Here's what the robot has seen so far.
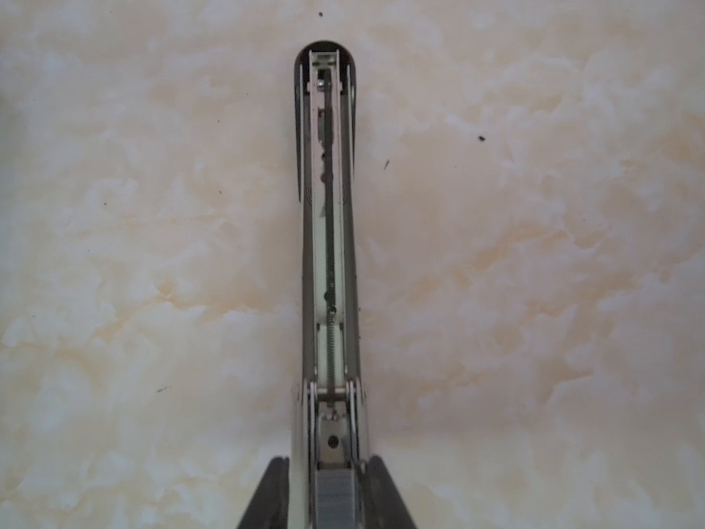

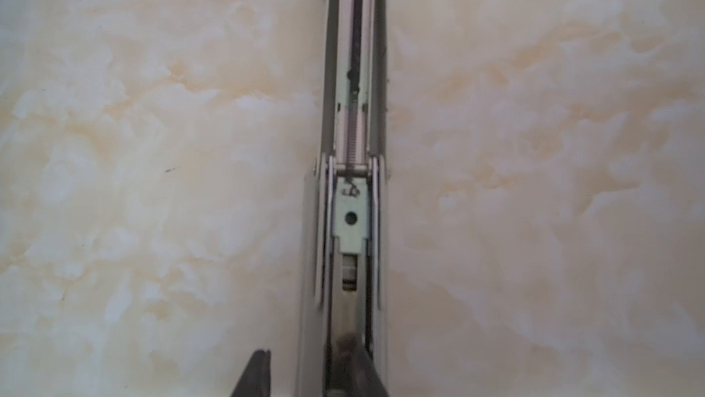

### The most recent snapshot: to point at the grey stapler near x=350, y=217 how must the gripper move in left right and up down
right 15 mm; up 30 mm

